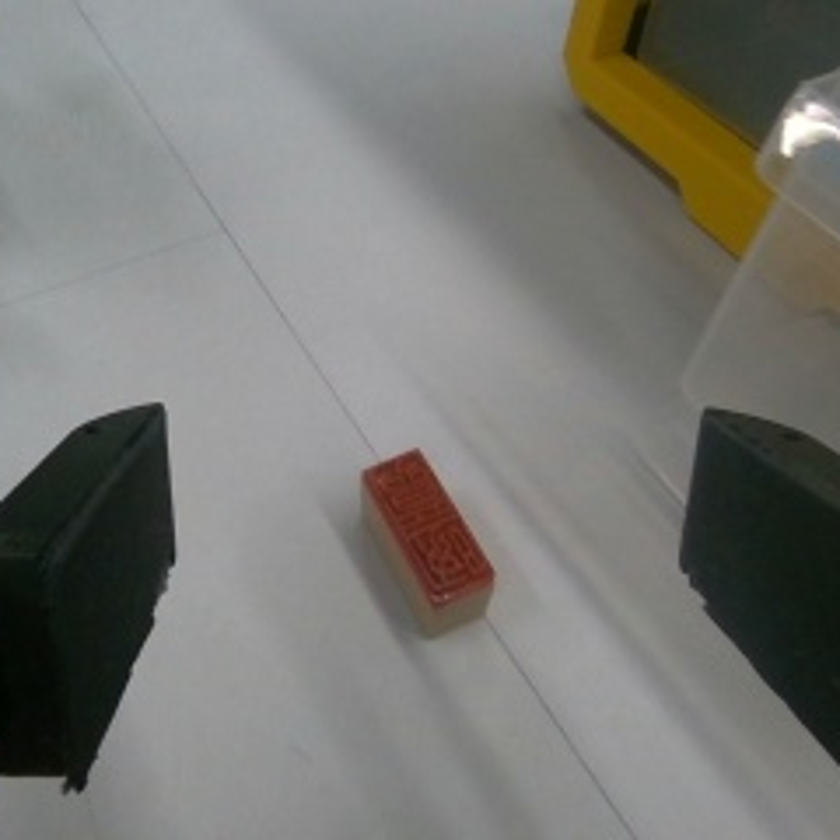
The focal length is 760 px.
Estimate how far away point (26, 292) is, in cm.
23.3
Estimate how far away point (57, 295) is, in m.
0.233
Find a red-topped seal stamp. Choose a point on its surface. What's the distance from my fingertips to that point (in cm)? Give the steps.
Where the fingertips would meet: pixel (419, 463), depth ≈ 11.2 cm
Red-topped seal stamp: pixel (425, 540), depth ≈ 16.1 cm
Forward = object depth − fingertip depth = 16.1 − 11.2 = 4.9 cm
Right of the fingertips ≈ 0.5 cm
Down from the fingertips ≈ 1.9 cm
Straight-line distance = √(forward² + right² + down²) = √(4.9² + 0.5² + 1.9²) = 5.3 cm
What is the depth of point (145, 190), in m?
0.262
